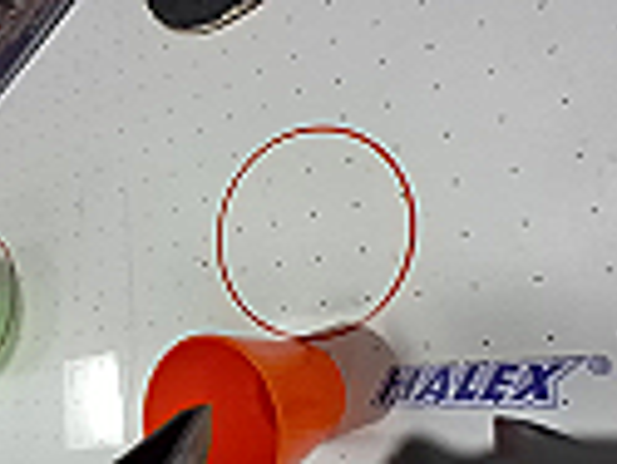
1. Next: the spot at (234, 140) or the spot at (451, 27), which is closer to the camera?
spot at (451, 27)
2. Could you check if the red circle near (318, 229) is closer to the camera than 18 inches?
Yes.
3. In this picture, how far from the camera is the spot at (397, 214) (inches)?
9.2
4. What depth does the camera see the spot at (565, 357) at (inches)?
7.5
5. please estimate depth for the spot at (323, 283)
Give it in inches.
9.8
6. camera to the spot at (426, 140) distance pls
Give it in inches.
9.2
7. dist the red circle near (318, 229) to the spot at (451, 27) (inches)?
5.0
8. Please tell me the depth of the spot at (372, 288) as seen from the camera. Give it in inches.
9.3
